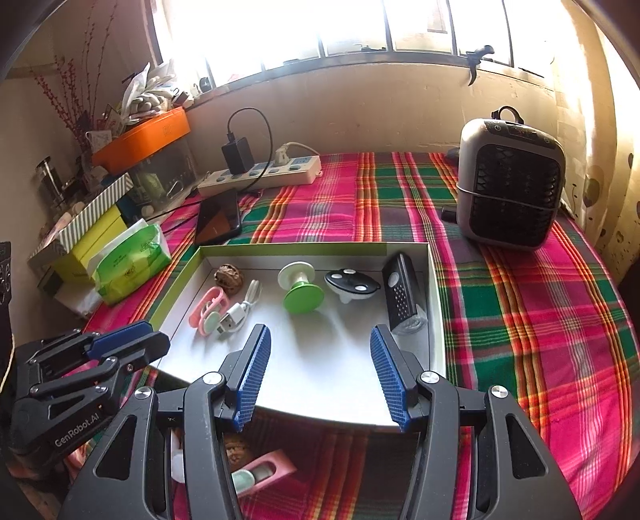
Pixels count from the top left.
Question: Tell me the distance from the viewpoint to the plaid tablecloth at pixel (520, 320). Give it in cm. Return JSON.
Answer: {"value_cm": 15.7}

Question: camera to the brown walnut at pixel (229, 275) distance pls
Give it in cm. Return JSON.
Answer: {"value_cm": 22.8}

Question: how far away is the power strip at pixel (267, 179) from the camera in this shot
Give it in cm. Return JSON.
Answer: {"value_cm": 40.6}

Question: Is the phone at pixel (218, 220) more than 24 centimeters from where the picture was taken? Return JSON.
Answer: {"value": true}

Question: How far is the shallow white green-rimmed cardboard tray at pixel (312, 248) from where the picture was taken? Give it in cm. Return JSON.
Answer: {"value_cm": 22.6}

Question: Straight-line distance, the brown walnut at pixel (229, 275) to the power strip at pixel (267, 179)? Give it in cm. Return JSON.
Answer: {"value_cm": 24.2}

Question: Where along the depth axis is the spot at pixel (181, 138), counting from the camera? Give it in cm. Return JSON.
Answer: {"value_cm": 48.5}

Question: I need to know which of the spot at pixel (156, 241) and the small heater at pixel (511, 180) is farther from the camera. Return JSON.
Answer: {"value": "spot at pixel (156, 241)"}

